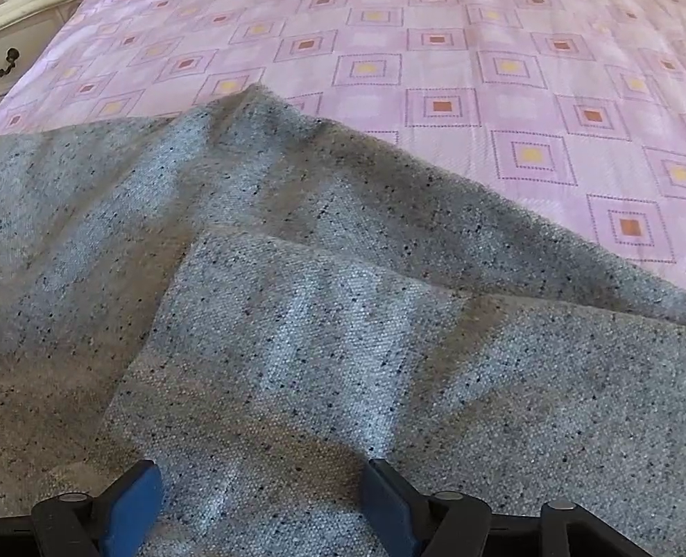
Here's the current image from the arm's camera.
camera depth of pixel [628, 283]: 16.8 cm
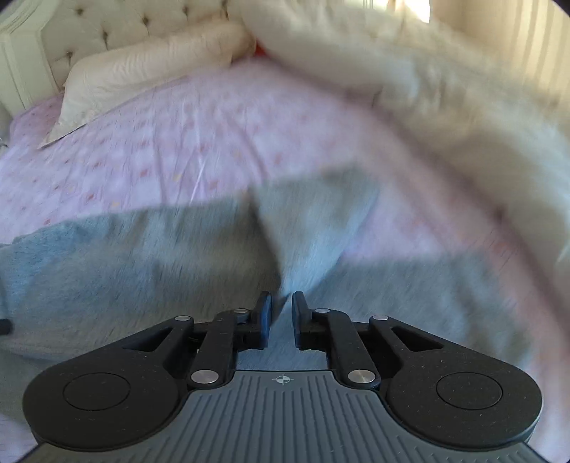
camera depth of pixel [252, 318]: 9.9 cm
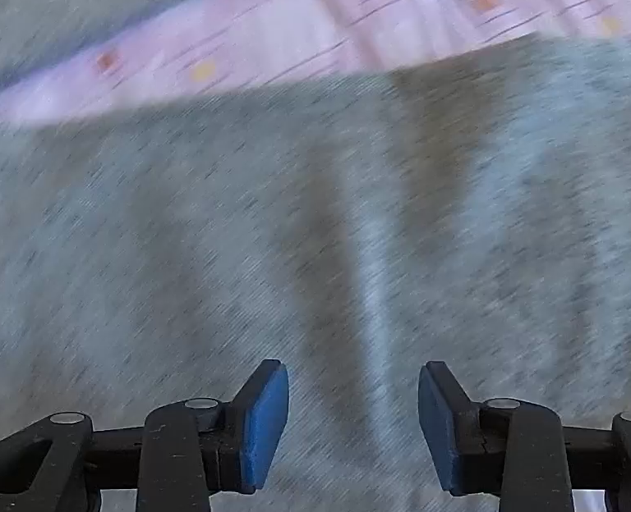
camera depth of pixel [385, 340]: 18.3 cm
